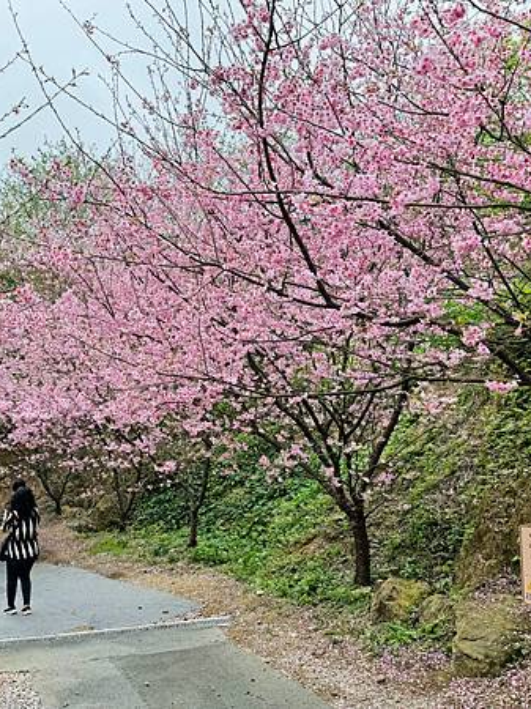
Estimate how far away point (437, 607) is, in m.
6.203
